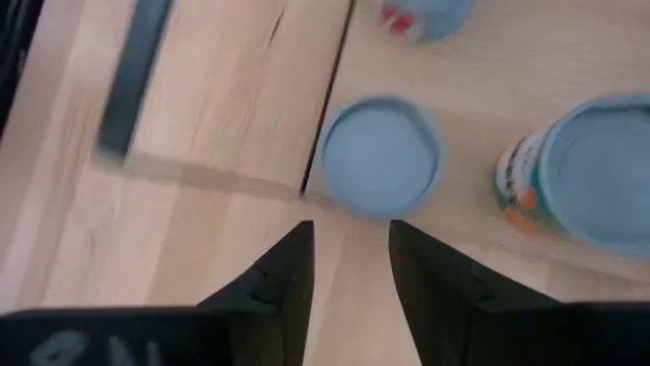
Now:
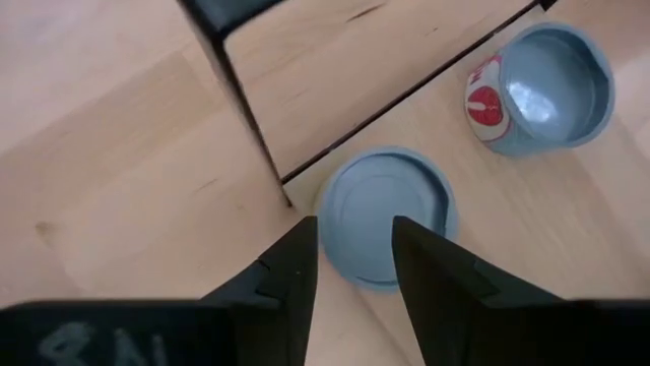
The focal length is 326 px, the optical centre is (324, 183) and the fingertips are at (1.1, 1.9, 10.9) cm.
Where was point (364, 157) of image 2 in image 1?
[333, 124]
